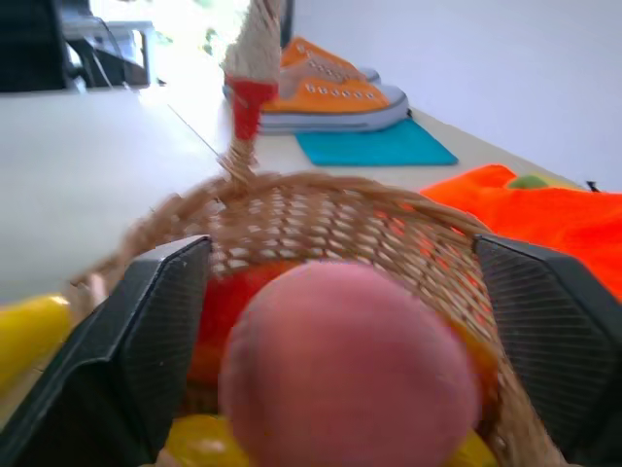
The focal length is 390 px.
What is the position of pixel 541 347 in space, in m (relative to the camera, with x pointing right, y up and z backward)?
(0.045, -0.022, -0.072)

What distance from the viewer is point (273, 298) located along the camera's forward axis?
0.10 metres

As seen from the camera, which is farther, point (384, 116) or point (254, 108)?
point (384, 116)

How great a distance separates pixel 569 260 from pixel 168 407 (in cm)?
8.1

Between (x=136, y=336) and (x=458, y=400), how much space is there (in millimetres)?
84

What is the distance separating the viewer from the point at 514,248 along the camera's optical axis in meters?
0.08

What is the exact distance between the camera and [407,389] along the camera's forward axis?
0.09 metres

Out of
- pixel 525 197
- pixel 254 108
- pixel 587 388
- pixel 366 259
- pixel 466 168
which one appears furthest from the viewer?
pixel 466 168

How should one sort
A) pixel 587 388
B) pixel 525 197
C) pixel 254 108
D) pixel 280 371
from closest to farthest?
1. pixel 587 388
2. pixel 280 371
3. pixel 254 108
4. pixel 525 197

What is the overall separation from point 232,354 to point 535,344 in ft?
0.23

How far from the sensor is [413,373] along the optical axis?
0.10m

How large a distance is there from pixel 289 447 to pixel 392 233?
16.3 cm

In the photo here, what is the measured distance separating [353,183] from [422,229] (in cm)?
4.8

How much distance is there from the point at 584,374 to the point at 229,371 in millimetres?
75

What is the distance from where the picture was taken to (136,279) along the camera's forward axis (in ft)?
0.23

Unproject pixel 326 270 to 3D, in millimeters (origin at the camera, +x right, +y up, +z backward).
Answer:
(6, -10, -107)

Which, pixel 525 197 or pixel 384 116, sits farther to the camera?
pixel 384 116

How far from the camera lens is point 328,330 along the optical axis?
0.09 m

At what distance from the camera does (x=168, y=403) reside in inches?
2.78

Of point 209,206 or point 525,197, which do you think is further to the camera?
point 525,197

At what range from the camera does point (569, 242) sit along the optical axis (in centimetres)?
30.9

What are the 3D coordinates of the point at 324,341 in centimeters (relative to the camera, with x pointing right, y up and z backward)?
(0.4, -2.6, -9.3)

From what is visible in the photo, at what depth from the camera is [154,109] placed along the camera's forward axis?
0.58m
